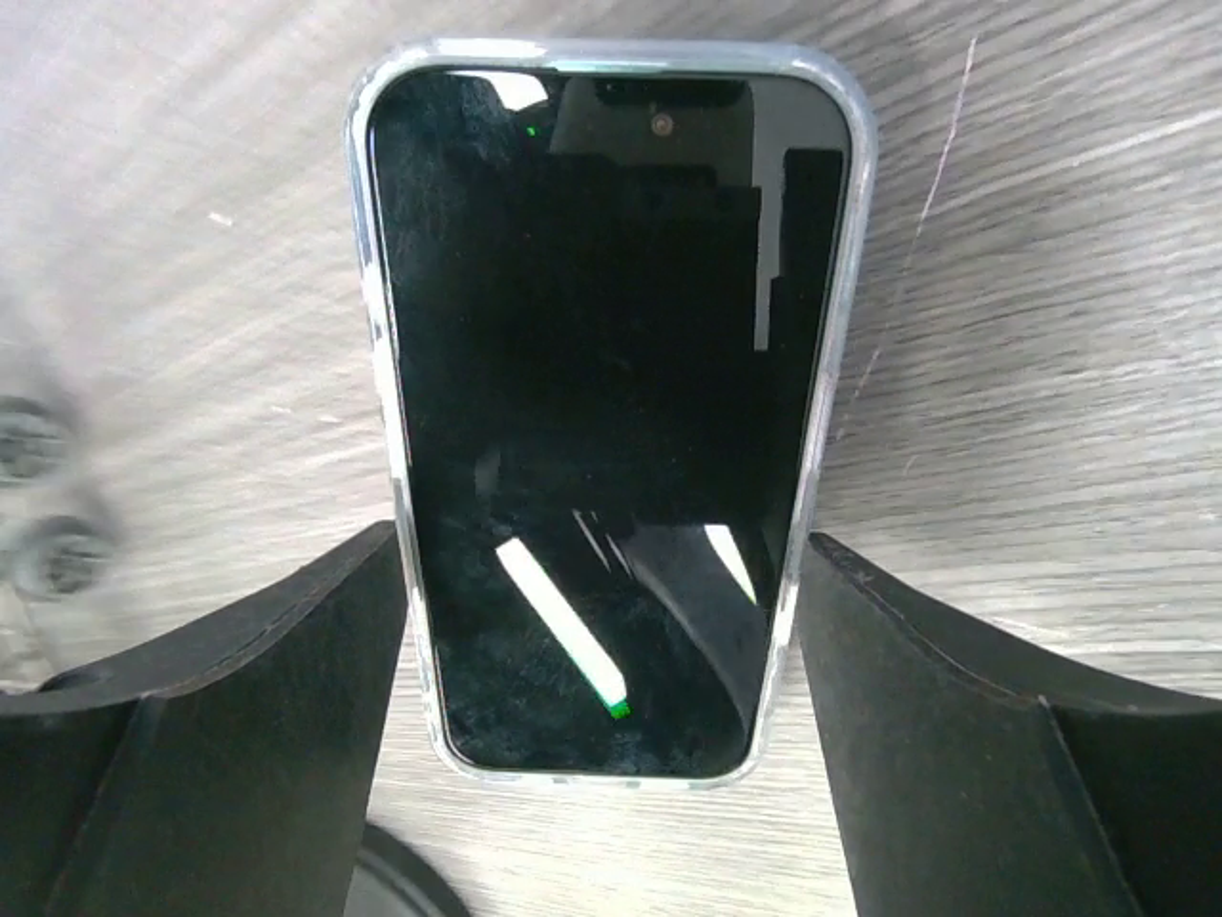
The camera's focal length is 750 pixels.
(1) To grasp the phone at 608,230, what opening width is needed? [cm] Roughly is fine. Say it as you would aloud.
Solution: eight centimetres
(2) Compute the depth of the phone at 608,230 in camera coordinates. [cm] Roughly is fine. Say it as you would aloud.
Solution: eleven centimetres
